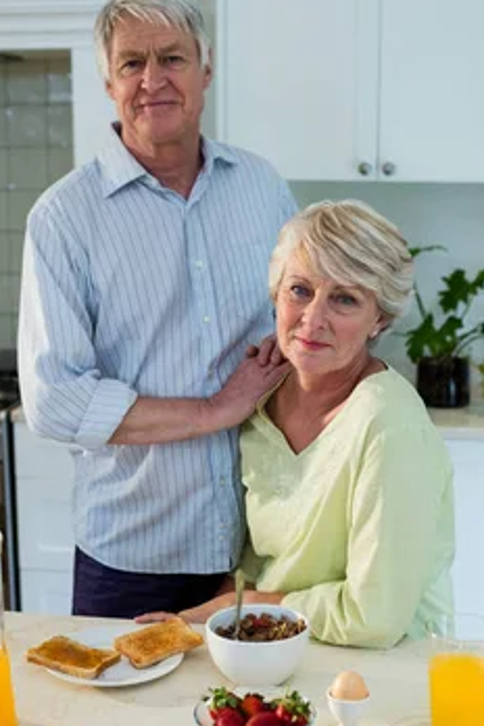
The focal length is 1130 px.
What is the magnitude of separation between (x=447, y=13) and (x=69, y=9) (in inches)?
41.6

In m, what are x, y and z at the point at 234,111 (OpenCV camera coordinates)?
(-0.02, -0.68, 3.06)

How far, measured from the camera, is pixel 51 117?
140 inches

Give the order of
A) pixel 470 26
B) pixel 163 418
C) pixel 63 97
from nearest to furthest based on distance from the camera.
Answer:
pixel 163 418 → pixel 470 26 → pixel 63 97

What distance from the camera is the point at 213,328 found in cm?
211

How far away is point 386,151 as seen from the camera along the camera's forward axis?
303cm

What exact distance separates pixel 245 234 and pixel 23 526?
4.45ft

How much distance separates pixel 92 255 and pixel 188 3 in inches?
19.1

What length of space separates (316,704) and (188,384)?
2.71 ft

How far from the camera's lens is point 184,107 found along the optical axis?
6.76 feet

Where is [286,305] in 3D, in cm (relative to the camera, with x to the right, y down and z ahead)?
(7, -9, 180)

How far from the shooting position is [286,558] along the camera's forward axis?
5.69 ft

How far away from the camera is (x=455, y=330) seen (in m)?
3.04

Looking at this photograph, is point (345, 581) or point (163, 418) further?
point (163, 418)

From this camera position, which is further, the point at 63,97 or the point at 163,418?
the point at 63,97

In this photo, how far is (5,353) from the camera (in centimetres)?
368

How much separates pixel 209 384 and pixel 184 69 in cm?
57

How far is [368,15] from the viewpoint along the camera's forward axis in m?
2.97

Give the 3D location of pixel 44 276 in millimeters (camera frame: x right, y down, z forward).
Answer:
(-359, -157, 2053)

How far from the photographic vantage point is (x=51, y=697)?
1432 millimetres

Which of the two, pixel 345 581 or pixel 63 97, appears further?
pixel 63 97

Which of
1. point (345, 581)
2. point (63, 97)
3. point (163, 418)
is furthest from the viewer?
point (63, 97)

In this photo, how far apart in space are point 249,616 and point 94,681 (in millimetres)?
218
